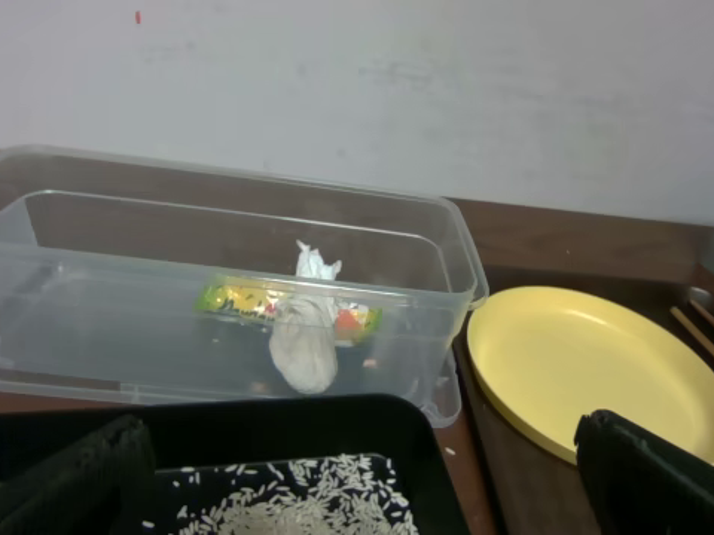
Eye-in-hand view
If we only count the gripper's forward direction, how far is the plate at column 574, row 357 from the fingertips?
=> 23.7 cm.
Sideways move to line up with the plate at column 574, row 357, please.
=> Right 16.7 cm.
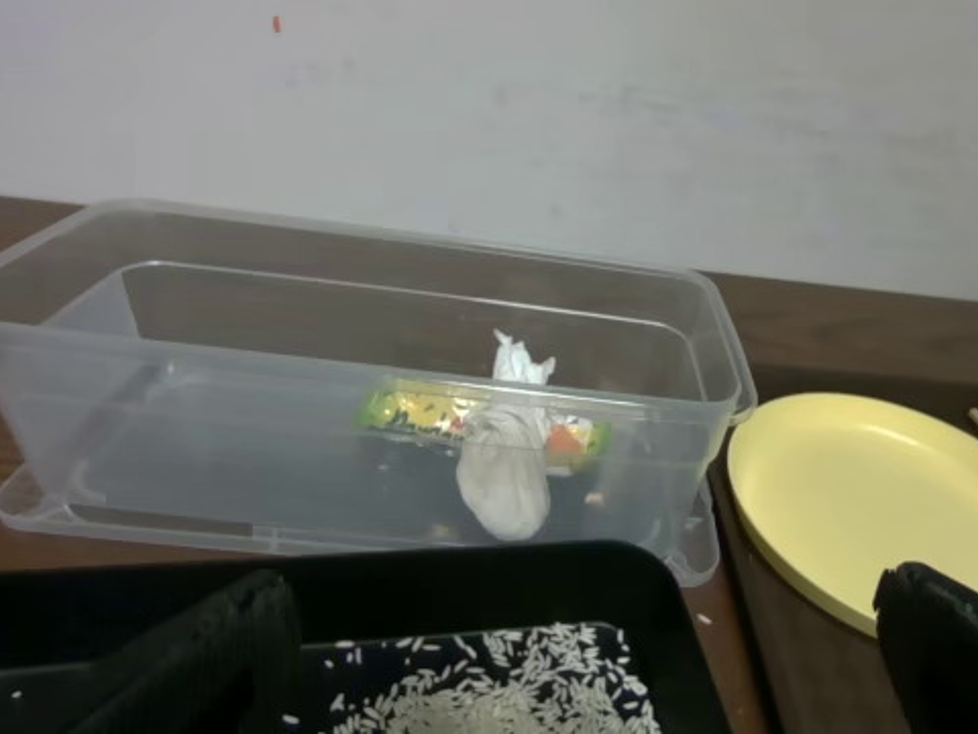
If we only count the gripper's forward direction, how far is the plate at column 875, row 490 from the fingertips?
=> 23.7 cm.
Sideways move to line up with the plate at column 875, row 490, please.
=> Right 16.7 cm.
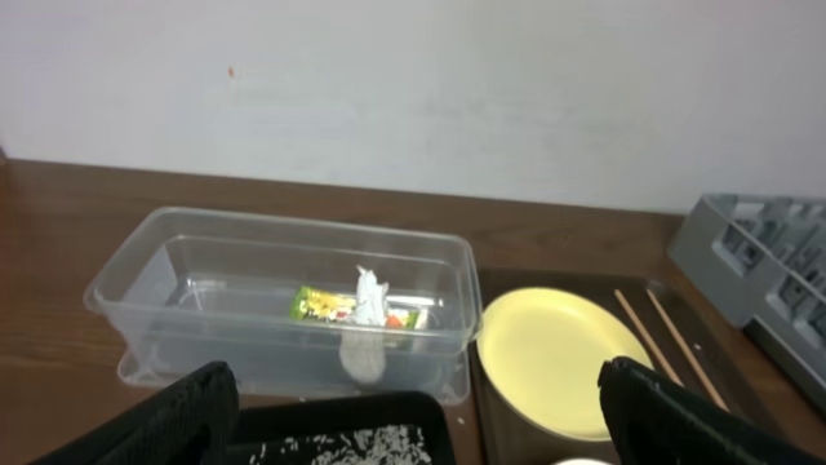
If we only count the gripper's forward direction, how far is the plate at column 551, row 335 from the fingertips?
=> 30.3 cm.
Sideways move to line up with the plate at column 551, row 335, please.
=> Right 15.3 cm.
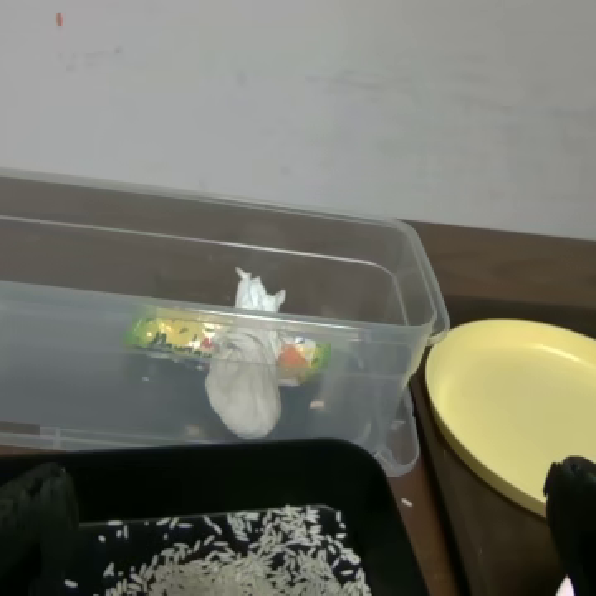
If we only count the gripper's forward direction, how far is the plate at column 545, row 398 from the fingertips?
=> 23.7 cm.
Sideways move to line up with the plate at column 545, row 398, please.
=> Right 16.7 cm.
